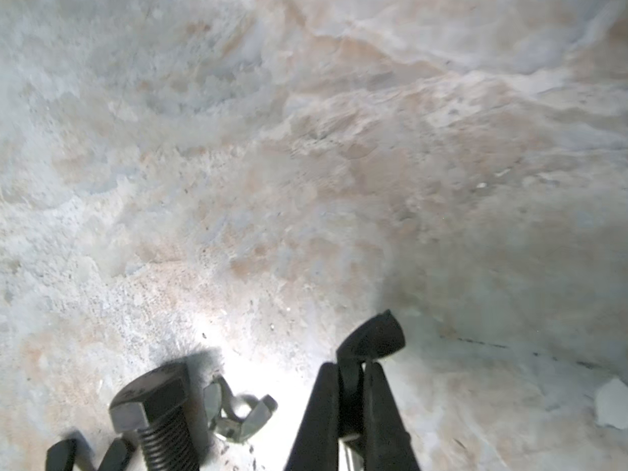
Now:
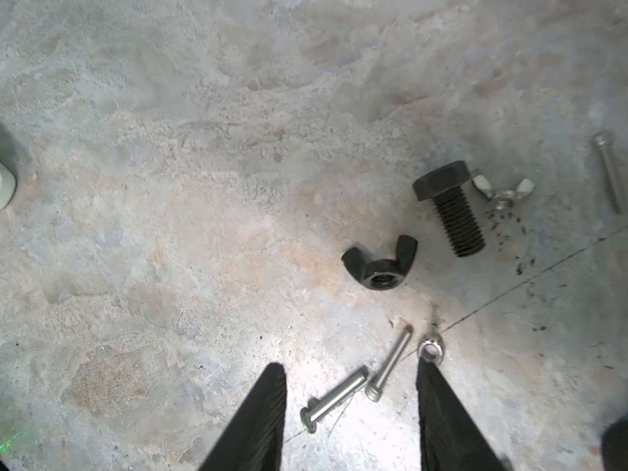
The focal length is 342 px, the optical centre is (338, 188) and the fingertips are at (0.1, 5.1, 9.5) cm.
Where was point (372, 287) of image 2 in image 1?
out of view
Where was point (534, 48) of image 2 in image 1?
[307, 227]
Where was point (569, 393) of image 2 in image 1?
out of view
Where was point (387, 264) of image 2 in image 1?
out of view
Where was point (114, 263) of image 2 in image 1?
out of view
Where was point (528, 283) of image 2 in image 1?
out of view
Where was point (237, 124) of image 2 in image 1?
out of view
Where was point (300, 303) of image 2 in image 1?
out of view
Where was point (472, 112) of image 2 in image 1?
[224, 295]
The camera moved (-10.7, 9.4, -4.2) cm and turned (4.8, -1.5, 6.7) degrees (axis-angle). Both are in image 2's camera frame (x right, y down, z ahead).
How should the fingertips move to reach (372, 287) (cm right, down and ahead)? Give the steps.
In image 1: out of view, so can't triangulate
Depth ≈ 17.0 cm
Right of the camera ≈ 1.7 cm
Down from the camera ≈ 4.6 cm
Offset = (right, down, depth) - fingertips = (1.7, 4.6, 17.0) - (0.1, 5.1, 9.5) = (1.6, -0.5, 7.5) cm
Between the fingers? no
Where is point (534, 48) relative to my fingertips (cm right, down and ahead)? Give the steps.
In image 1: (307, 227)
Lens distortion: small
With the camera's turn undone = (307, 227) rotated by (-4.8, 1.5, -6.7) degrees = (322, 259)
Shift in x = 322 - 534 = -212 px
Pixels from centre = 322 - 338 = -16 px
Depth = (focal length · move right - pixels from centre · move ahead) / shift = (342 · (-10.7) - (-16) · (-4.2)) / (-212) = (-3659.4 - 67.2) / (-212) = -3726.6 / (-212) = 17.6 cm
Right of the camera ≈ 10.1 cm
Down from the camera ≈ -6.8 cm
Offset = (right, down, depth) - fingertips = (10.1, -6.8, 17.6) - (0.1, 5.1, 9.5) = (10.0, -11.9, 8.1) cm
Between the fingers? no
